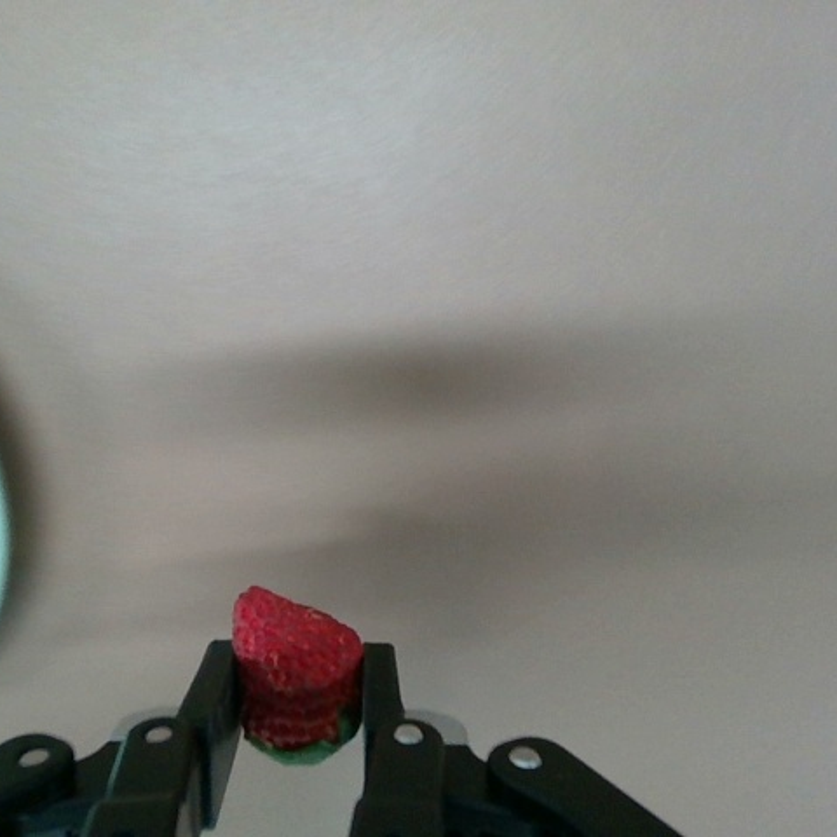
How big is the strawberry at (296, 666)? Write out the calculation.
Physical span ≈ 3.1 cm
Edges: (291, 759), (300, 604)
Span in pixels = √((300 − 291)² + (759 − 604)²) = 155 px
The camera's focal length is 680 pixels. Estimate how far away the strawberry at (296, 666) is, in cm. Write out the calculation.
Distance from the camera = focal length × physical span ÷ span in pixels = 680 × 3.1 ÷ 155 = 13.6 cm
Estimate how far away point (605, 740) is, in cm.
27.1
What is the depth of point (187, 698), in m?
0.134
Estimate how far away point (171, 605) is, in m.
0.263
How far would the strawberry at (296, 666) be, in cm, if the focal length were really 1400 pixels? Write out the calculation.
Distance from the camera = focal length × physical span ÷ span in pixels = 1400 × 3.1 ÷ 155 = 28.0 cm
